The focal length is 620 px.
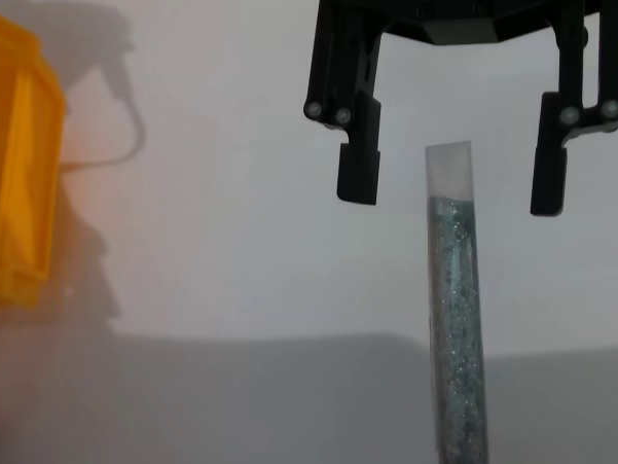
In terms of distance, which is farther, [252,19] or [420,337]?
[252,19]

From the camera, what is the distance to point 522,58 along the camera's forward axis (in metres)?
0.348

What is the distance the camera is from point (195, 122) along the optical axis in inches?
14.28

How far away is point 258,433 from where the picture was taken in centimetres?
29.4

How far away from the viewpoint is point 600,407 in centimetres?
27.9

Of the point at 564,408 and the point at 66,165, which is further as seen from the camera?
the point at 66,165

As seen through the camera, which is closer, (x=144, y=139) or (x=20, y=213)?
(x=20, y=213)

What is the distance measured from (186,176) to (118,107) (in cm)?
6.6

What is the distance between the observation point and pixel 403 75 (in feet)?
1.164

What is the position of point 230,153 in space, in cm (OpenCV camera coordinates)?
(-4.4, -4.4, 35.2)

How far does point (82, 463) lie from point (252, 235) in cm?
13.7

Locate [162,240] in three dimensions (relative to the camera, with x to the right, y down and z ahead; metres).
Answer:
(-0.079, 0.004, 0.338)

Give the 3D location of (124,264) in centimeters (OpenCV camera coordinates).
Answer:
(-9.8, 1.8, 33.6)

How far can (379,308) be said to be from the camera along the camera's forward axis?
1.011 ft

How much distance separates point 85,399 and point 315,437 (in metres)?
0.116

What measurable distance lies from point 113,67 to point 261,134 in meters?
0.108

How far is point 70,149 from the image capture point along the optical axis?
36.8 centimetres

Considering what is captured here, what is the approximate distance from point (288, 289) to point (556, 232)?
5.34 inches

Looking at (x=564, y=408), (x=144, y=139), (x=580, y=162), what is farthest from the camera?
(x=144, y=139)

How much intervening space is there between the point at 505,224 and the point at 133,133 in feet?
0.702

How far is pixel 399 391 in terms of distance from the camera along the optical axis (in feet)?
0.959

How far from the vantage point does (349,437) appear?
0.288 metres

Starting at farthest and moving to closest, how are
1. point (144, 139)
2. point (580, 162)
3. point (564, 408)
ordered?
1. point (144, 139)
2. point (580, 162)
3. point (564, 408)
